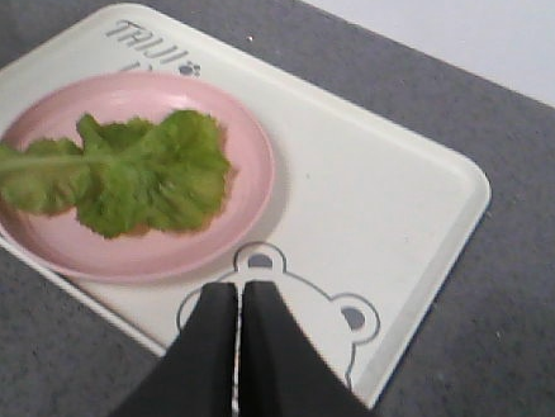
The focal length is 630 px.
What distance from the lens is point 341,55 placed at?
59.2 centimetres

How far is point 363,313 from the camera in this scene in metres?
0.415

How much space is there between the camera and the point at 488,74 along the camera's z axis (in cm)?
58.5

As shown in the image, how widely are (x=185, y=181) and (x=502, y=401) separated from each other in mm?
243

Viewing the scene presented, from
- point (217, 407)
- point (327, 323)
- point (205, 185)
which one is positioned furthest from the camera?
point (205, 185)

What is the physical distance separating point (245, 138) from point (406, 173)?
12.9cm

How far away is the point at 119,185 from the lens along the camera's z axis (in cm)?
42.6

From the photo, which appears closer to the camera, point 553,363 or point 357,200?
point 553,363

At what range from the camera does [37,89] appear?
20.18 inches

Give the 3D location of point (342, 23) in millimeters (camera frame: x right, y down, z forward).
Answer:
(65, -185, 625)

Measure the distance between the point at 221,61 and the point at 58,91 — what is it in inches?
6.02

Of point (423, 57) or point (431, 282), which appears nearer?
point (431, 282)

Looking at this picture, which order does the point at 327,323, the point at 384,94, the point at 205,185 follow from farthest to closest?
the point at 384,94 > the point at 205,185 > the point at 327,323

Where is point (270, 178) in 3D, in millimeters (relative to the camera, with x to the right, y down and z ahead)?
(-5, -22, 444)

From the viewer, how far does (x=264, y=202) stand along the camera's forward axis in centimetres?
43.0

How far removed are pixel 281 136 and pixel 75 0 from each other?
26.7cm

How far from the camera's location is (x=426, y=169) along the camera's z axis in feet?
1.652

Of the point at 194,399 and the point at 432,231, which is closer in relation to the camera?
the point at 194,399

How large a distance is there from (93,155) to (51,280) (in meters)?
0.092

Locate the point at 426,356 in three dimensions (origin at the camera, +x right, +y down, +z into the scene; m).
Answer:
(0.091, 0.091, 0.404)

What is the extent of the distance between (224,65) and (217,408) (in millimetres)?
506

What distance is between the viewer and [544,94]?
1.873 ft

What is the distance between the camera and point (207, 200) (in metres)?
0.439
